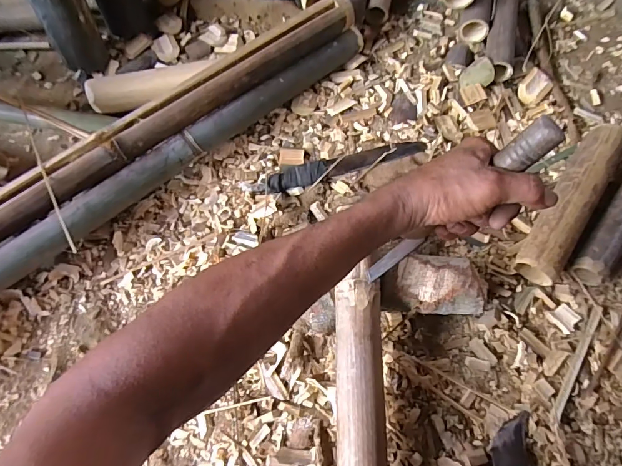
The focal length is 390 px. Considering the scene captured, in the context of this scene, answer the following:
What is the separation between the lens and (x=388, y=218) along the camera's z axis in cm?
29.8

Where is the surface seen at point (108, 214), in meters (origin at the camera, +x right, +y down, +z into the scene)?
(-0.275, -0.026, 0.551)

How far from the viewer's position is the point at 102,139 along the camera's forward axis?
21.04 inches

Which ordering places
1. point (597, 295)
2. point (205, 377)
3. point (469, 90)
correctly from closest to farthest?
point (205, 377)
point (597, 295)
point (469, 90)

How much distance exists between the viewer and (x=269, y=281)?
262mm

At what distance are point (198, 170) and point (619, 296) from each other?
0.633 m

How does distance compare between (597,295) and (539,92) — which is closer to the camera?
(597,295)

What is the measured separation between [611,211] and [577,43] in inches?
13.10

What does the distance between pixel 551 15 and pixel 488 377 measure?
2.107 feet

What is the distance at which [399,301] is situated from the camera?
0.483 m

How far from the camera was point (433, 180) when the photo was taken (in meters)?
0.301

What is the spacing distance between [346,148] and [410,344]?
30.7 cm

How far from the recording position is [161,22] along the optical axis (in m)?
0.711

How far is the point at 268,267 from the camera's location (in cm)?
26.7

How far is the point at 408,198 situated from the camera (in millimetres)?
299

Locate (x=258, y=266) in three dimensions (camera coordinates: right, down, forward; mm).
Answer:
(-35, 22, 268)

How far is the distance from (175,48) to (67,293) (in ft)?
1.445

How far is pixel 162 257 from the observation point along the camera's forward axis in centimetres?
57.9

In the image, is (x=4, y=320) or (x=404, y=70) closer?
(x=4, y=320)

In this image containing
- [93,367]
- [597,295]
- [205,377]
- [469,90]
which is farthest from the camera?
[469,90]

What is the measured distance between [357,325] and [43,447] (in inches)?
12.14

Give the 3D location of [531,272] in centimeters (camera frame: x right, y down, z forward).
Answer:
(30.3, 5.4, 51.9)

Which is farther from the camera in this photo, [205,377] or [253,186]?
[253,186]
